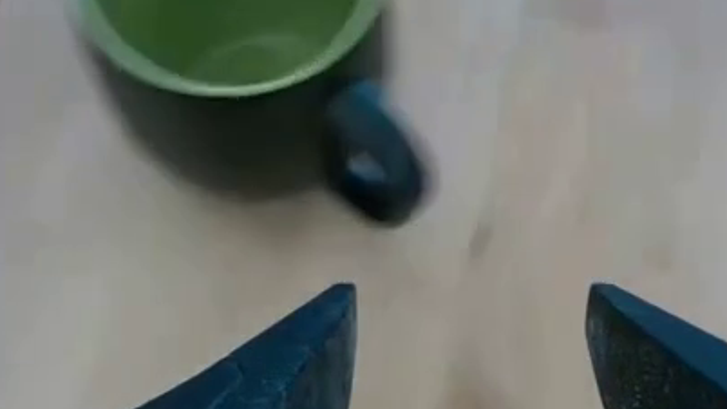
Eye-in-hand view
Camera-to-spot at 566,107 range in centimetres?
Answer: roughly 27.9 centimeters
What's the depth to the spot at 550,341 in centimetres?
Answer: roughly 25.3 centimeters
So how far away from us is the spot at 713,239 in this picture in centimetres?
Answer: roughly 26.7 centimeters
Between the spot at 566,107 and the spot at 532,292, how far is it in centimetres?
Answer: roughly 9.3 centimeters
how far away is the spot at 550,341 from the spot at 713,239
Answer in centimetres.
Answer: roughly 9.7 centimeters
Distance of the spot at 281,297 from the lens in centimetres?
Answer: roughly 25.2 centimeters
